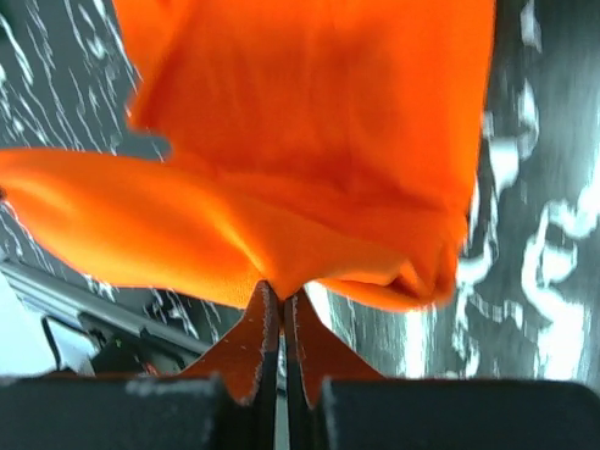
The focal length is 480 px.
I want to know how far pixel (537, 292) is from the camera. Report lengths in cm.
26.1 cm
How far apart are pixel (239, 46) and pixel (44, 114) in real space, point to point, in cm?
25.6 cm
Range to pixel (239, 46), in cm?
26.5 cm
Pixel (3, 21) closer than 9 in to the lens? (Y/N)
N
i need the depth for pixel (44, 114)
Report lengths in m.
0.426 m
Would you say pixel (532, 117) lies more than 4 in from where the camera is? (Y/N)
Y
